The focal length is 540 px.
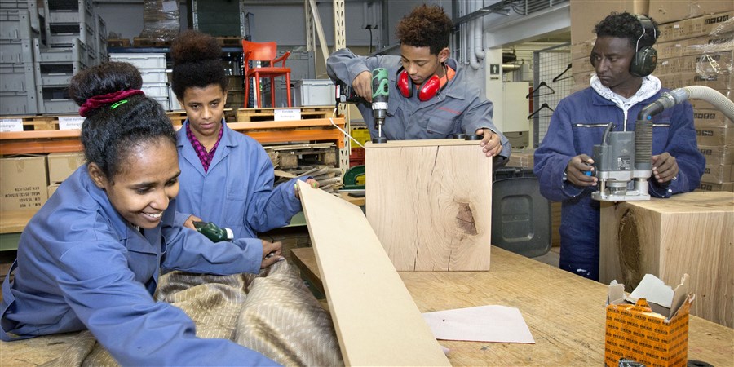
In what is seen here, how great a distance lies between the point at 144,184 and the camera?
1.14m

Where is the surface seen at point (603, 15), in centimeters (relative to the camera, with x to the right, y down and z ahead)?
(158, -112, 360)

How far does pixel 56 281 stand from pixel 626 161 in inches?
56.2

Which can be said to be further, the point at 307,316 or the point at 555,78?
the point at 555,78

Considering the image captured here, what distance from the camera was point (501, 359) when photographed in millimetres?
1035

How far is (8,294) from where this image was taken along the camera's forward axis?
1319 mm

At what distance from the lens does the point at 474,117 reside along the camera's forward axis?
7.21 ft

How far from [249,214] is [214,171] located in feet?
0.70

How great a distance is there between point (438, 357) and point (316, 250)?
29 centimetres

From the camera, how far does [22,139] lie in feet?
10.5

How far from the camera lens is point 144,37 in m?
6.79

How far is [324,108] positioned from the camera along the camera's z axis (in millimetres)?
3809

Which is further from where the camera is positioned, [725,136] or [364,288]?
[725,136]

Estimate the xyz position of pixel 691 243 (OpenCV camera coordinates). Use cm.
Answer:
(82, 15, 135)

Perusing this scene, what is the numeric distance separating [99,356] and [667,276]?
136 centimetres

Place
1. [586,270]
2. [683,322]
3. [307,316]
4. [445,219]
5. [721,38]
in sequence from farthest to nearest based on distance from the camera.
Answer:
[721,38]
[586,270]
[445,219]
[307,316]
[683,322]

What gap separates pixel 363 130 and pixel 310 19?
4.93 feet

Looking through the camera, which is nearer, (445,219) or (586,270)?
(445,219)

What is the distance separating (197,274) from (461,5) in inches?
261

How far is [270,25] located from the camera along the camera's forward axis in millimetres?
10812

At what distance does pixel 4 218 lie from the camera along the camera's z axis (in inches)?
111

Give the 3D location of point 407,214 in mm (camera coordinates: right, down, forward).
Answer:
(126, 96, 1688)

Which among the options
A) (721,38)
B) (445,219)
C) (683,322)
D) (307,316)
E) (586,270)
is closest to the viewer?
(683,322)
